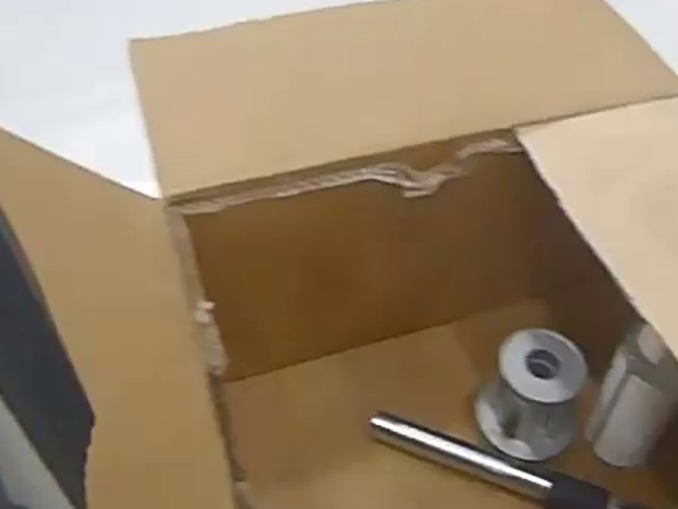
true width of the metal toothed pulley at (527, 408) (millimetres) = 49
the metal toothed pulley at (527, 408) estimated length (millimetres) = 76
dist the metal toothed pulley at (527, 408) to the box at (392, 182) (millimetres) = 141
